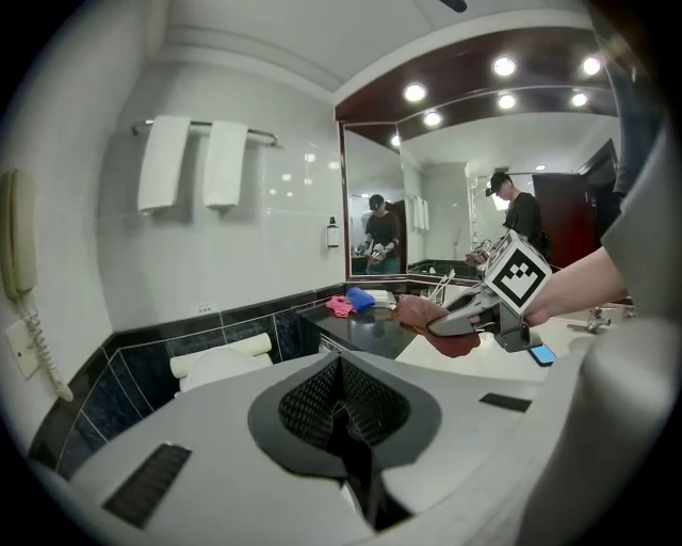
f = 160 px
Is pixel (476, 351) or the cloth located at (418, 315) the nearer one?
cloth located at (418, 315)

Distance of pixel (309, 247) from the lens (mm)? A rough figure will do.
814

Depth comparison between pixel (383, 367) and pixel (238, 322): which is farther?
pixel (238, 322)

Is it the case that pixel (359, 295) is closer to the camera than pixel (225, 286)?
Nope.

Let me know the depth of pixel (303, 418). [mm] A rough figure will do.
65

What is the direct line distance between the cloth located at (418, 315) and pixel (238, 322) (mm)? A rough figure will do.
676

